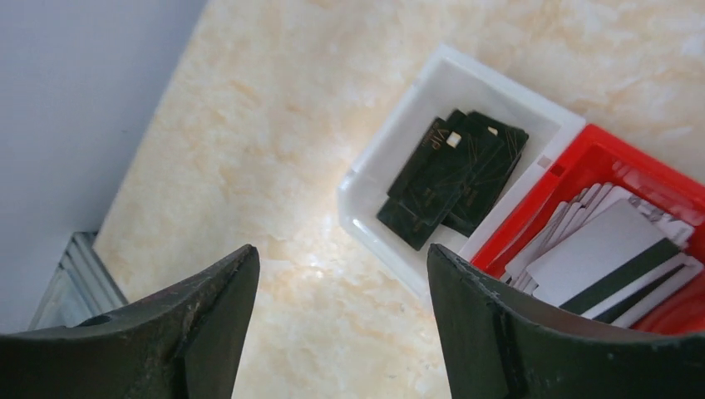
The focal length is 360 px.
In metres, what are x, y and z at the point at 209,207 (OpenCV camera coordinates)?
(-0.194, 0.007, 0.487)

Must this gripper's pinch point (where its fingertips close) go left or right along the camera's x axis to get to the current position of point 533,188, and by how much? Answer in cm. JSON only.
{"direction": "right", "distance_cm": 12.3}

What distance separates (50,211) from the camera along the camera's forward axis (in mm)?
591

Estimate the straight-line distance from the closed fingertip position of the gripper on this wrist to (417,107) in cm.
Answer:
18.4

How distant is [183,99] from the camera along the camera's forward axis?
533 millimetres

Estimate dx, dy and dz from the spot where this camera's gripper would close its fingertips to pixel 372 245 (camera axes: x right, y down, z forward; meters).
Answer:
(0.021, 0.019, 0.178)

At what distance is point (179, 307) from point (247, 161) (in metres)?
0.398

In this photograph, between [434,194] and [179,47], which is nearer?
[434,194]

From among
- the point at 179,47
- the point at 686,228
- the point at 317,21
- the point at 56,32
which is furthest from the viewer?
the point at 179,47

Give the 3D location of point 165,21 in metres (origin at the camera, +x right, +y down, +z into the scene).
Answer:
(-0.286, -0.277, 0.545)

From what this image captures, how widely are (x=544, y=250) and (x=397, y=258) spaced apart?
0.382 feet

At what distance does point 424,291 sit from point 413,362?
0.088 metres

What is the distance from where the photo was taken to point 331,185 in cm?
40.0

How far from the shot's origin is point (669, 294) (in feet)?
0.784

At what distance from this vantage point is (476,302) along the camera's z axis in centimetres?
9.4

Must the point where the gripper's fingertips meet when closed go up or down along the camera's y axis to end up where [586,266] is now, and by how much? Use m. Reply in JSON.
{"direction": "down", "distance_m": 0.027}

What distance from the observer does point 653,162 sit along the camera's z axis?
0.688 ft

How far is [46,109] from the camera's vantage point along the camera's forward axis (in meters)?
0.504

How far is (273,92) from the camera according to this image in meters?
0.451

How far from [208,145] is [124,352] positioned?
0.479m

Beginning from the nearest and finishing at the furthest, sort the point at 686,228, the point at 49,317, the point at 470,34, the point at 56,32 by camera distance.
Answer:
1. the point at 686,228
2. the point at 470,34
3. the point at 56,32
4. the point at 49,317

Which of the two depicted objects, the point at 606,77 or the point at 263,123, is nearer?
the point at 606,77

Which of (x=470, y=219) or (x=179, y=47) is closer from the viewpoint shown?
(x=470, y=219)

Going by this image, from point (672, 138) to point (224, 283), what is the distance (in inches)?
12.83

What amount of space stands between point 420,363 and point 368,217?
14.6 cm

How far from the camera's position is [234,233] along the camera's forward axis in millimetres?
463

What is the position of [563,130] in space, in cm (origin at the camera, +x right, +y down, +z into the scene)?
(13.6, -4.6, 23.1)
